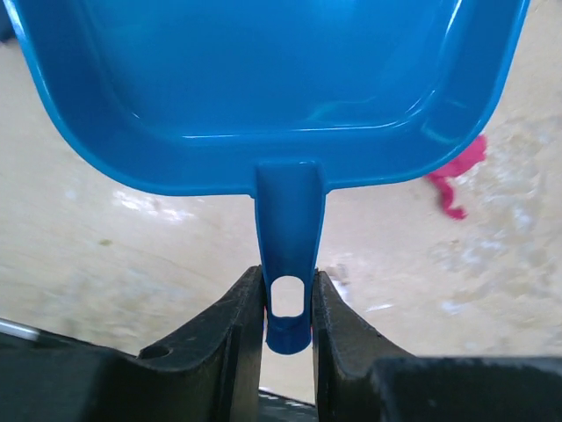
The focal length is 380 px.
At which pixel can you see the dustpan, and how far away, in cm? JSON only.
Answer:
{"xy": [264, 88], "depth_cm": 11.6}

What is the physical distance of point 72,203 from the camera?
0.32 meters

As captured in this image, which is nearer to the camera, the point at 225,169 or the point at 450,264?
the point at 225,169

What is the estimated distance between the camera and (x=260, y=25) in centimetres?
10.8

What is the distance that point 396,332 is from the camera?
13.66 inches

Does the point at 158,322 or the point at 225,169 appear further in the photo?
the point at 158,322

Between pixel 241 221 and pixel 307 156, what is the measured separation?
21.8 centimetres

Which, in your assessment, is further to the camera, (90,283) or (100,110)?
(90,283)

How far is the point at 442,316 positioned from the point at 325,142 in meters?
0.29

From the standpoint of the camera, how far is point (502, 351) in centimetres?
35.2

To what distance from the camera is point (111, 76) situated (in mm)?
113

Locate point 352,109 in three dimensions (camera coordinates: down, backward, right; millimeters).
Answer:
(-32, -119, 23)

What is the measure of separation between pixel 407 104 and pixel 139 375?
10.8 cm

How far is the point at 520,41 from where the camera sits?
0.941ft

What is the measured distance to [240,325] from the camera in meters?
0.09

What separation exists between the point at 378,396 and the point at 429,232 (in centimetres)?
31.7

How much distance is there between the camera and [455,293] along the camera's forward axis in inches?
13.28

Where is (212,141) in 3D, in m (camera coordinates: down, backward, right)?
(-0.022, -0.120, -0.021)
